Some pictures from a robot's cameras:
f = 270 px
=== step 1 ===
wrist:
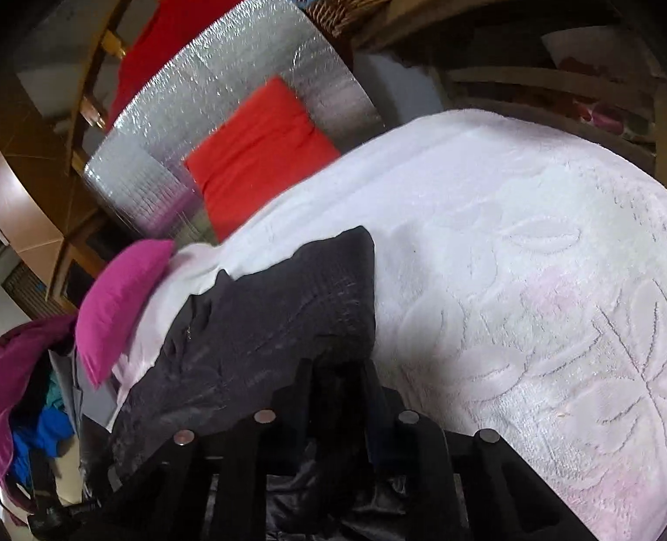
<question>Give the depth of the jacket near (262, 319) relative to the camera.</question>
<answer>21.8 centimeters</answer>
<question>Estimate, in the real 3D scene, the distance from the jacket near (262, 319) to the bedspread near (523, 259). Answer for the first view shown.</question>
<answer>20.8 centimeters</answer>
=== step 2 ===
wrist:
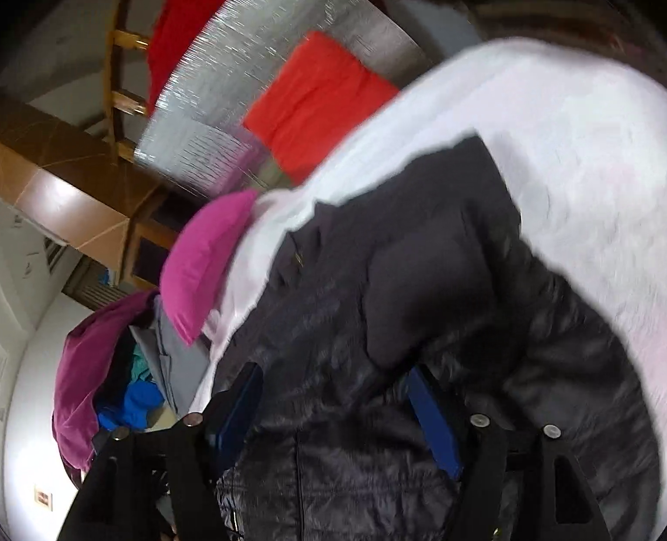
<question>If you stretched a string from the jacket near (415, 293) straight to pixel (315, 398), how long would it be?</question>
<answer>11.0 centimeters</answer>
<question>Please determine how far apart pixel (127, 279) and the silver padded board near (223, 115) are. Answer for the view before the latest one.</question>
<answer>56.6 centimeters</answer>
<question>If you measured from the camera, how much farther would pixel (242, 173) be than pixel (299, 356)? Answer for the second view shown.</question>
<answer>70.8 centimeters</answer>
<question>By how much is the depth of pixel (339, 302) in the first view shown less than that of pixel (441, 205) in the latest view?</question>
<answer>2.5 centimeters</answer>
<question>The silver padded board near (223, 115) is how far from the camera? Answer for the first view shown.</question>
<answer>68.8 centimeters</answer>
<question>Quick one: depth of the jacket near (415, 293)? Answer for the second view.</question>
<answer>15.7 centimeters</answer>
